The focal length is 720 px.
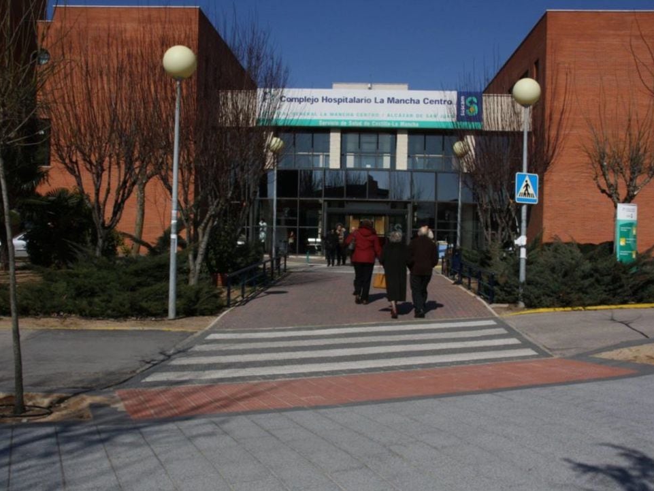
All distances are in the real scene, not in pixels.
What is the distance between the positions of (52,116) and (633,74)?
88.2 feet

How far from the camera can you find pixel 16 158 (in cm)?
1961

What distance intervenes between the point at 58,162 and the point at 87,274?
20.2 feet

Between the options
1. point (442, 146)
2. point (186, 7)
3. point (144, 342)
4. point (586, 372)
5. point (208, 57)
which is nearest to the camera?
point (586, 372)

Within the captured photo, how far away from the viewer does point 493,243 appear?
19.5 m

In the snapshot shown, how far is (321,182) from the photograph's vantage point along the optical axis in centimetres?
3760

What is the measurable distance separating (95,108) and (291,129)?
6.61 metres

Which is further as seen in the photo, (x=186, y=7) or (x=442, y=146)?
(x=442, y=146)

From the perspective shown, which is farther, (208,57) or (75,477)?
(208,57)

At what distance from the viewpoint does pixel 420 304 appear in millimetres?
13703

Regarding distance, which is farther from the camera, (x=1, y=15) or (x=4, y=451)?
(x=1, y=15)

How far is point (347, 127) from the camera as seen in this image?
36805 mm

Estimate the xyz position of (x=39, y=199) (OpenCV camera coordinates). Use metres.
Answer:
(-8.87, -1.41, 22.28)

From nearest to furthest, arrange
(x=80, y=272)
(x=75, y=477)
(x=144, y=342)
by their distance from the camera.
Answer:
(x=75, y=477), (x=144, y=342), (x=80, y=272)

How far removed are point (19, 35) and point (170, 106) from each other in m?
5.33

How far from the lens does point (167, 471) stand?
5186 mm

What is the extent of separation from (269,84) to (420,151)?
68.0ft

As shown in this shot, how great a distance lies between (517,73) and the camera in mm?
39033

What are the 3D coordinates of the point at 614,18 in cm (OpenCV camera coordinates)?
(1334, -1050, 3319)

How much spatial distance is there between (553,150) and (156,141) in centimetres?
1256

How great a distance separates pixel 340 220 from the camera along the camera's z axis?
37.9 m

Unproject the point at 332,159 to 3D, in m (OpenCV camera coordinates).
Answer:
(0.28, -4.45, 37.28)

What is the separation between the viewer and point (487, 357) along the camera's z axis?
10199 mm
